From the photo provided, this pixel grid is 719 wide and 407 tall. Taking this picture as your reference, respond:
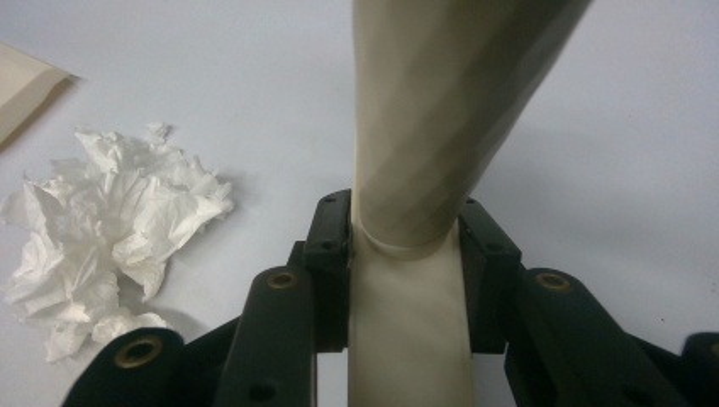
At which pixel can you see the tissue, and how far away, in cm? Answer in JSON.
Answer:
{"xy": [109, 246], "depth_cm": 18.4}

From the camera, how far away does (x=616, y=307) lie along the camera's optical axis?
146 mm

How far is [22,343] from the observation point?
200mm

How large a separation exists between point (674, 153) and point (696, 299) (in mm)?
68

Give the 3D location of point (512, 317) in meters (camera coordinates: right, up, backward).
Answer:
(0.031, -0.023, -0.074)

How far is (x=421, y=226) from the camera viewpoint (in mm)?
76

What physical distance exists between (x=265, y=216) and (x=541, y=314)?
163 millimetres

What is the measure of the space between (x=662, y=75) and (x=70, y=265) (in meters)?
0.30

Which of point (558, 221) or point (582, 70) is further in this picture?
point (582, 70)

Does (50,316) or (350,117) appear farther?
(350,117)

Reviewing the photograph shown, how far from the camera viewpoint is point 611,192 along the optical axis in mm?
167

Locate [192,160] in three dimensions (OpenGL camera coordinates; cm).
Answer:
(-10.0, 2.6, -22.0)

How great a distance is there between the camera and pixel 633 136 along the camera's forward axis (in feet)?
0.58

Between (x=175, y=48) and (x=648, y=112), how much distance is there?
1.041 ft

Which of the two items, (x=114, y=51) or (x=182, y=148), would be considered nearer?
(x=182, y=148)

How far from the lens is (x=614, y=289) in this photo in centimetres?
14.9

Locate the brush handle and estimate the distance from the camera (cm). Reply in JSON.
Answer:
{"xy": [441, 102], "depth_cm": 4.6}

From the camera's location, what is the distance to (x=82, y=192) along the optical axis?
184 mm

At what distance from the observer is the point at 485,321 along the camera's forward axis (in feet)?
0.26
